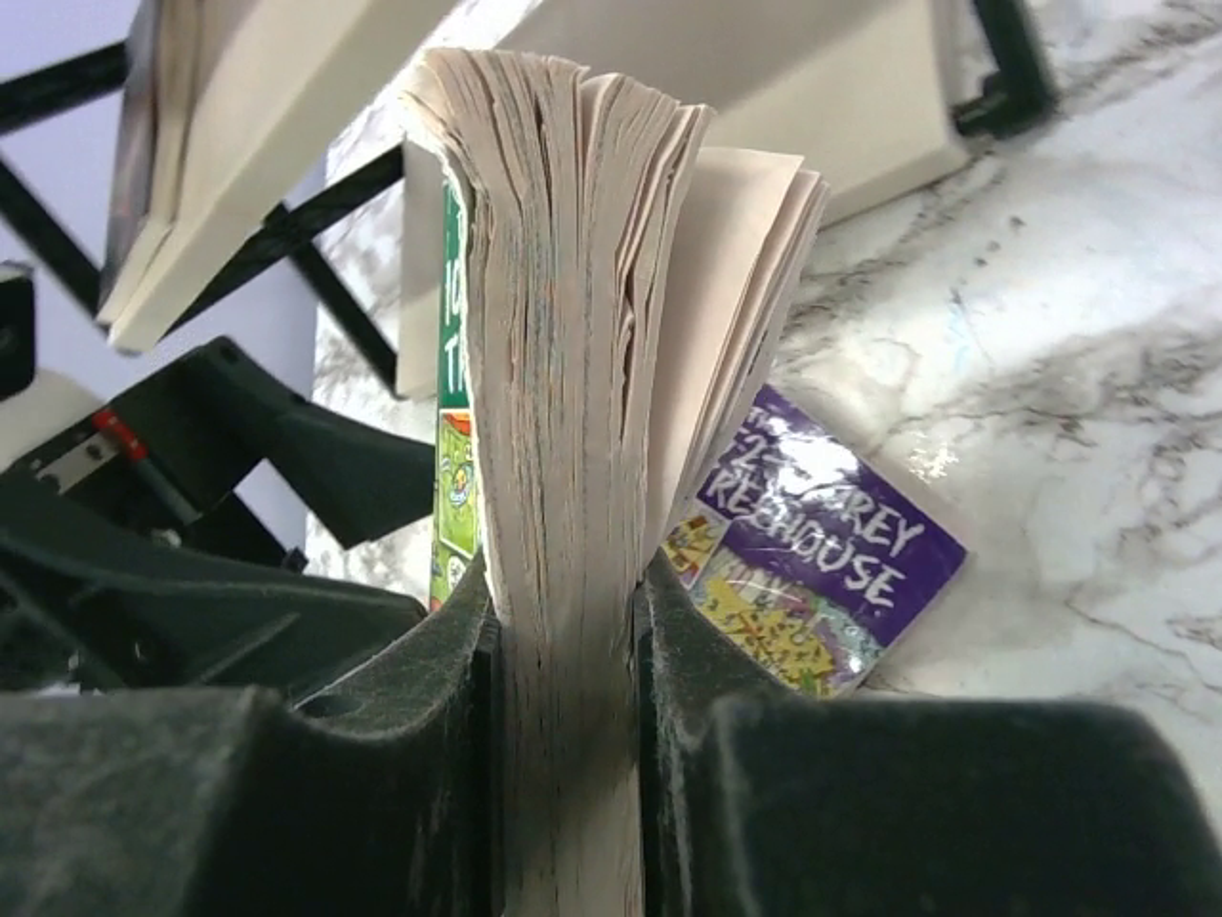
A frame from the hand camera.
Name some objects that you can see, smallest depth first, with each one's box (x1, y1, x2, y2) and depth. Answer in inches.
1. purple book: [664, 386, 966, 697]; 13.0 in
2. purple book: [99, 0, 162, 304]; 16.5 in

